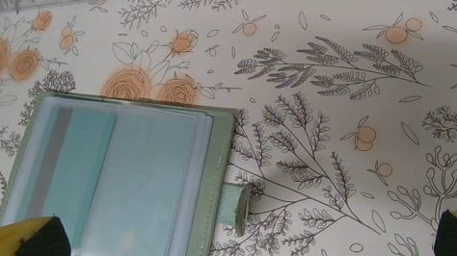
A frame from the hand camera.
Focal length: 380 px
1. How far ahead of the fingertips, along the gripper's axis, is the card holder @ (120, 191), in cm? A rough figure will do.
11 centimetres
2. What's the sideways correction so the jaws line up with the card holder @ (120, 191), in cm? A rough figure will do.
8 centimetres left
